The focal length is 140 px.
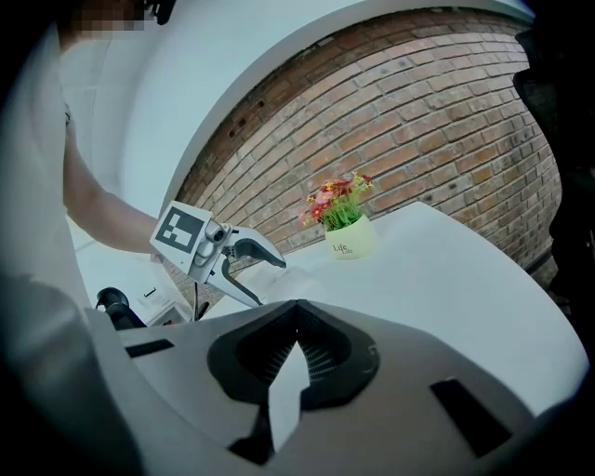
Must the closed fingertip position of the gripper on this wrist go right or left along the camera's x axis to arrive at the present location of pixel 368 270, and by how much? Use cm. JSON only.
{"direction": "right", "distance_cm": 14.1}

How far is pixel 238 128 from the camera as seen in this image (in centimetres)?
51.7

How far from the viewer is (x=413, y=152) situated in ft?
1.13

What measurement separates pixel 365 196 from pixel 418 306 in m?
0.41

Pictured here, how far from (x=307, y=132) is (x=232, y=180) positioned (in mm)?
413

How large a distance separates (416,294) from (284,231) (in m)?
0.54

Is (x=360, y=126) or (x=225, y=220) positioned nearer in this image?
(x=360, y=126)

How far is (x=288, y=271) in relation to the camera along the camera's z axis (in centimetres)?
46.4

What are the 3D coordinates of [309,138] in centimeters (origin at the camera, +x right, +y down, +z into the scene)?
(3.8, -35.0, 44.8)

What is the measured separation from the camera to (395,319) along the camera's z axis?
135 mm

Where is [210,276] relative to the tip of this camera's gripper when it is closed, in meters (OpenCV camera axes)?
(-0.124, 0.008, 0.080)

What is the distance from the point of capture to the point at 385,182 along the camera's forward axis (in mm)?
416

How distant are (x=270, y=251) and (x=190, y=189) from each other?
920 millimetres

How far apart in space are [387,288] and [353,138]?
463mm

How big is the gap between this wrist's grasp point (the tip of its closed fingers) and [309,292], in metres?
0.20

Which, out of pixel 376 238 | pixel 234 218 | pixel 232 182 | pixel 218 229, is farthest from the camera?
pixel 234 218

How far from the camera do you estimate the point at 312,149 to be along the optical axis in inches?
18.06

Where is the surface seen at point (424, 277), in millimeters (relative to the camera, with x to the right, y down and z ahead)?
(179, 59, 157)

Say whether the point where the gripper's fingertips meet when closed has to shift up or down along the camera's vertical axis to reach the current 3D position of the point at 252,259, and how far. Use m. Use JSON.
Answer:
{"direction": "down", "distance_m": 0.083}

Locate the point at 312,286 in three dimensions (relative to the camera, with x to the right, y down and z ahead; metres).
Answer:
(0.032, 0.114, 0.305)

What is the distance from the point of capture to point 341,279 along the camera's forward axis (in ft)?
0.89

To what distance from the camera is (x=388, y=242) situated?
292 mm

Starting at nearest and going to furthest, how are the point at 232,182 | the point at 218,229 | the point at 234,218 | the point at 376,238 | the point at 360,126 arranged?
the point at 218,229 < the point at 376,238 < the point at 360,126 < the point at 232,182 < the point at 234,218

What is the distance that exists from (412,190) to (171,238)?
62.2 cm

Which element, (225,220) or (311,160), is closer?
(311,160)

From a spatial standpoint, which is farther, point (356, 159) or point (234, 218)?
point (234, 218)

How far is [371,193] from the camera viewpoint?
0.45 m
